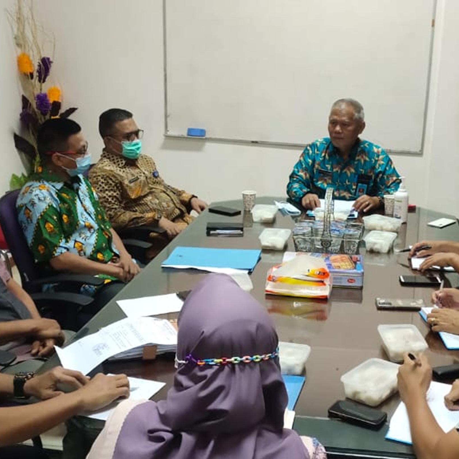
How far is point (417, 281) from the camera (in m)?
1.959
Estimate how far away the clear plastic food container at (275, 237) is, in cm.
235.2
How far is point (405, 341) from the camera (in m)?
1.458
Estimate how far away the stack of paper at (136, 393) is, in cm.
129.2
